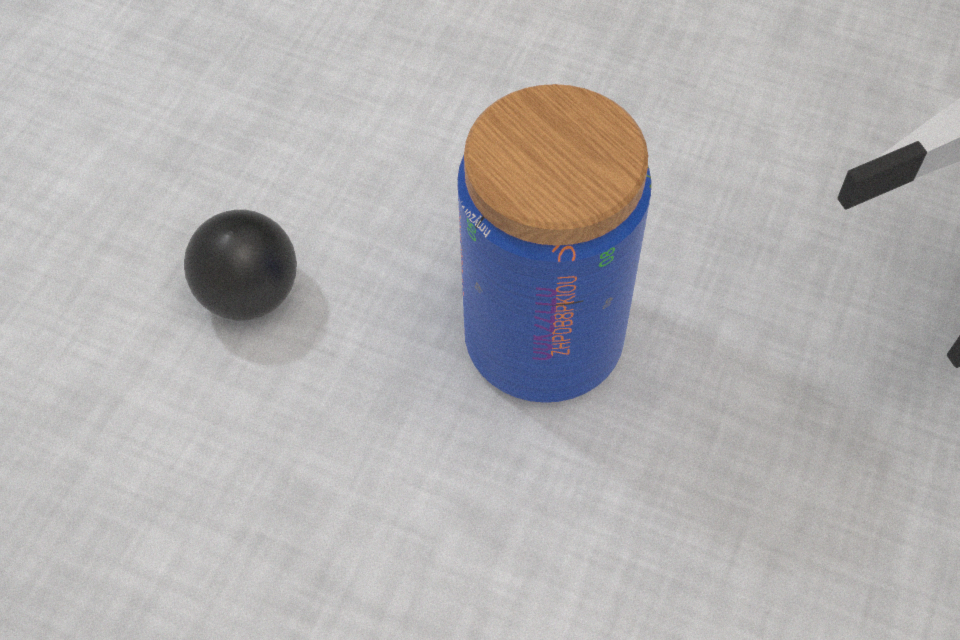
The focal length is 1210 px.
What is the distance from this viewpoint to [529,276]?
19.90 inches

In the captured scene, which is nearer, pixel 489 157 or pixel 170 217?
pixel 489 157

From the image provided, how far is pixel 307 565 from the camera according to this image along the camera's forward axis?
56.7 cm

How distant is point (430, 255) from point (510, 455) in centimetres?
12.6

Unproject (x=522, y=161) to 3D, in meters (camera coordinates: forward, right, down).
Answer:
(0.494, 0.017, -0.065)

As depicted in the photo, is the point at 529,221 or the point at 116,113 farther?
the point at 116,113

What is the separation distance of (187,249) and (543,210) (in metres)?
0.21

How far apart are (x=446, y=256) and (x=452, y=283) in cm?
1.8

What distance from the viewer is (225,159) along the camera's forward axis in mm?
691

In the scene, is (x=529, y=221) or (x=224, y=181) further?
(x=224, y=181)

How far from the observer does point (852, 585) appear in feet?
1.83

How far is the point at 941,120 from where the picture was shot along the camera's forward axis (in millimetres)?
466

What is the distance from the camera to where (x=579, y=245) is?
0.49 metres

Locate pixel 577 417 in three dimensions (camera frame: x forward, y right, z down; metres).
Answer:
(0.605, 0.049, 0.049)

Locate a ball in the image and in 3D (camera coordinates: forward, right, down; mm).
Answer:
(240, 264), at (592, -117, -27)

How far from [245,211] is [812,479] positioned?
1.017 feet

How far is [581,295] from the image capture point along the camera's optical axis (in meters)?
0.52

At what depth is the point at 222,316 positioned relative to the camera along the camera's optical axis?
0.61 m
